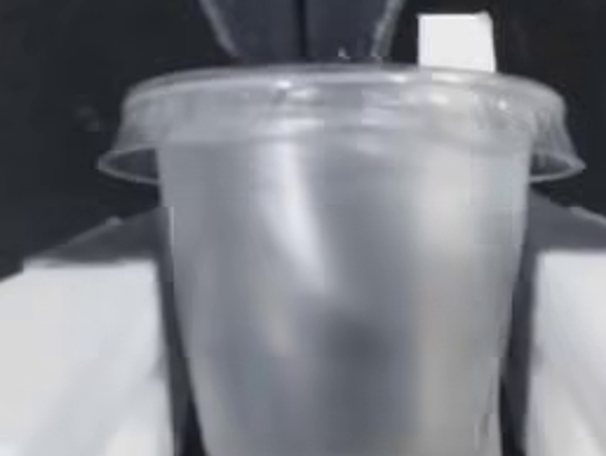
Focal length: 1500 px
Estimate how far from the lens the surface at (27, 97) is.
16.3cm.
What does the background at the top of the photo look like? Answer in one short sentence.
The background is very dark, almost black.
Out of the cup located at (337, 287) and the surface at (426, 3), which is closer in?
The cup located at (337, 287).
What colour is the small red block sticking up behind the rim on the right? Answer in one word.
White
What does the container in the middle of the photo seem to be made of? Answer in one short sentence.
It seems to be made of thin, see-through plastic.
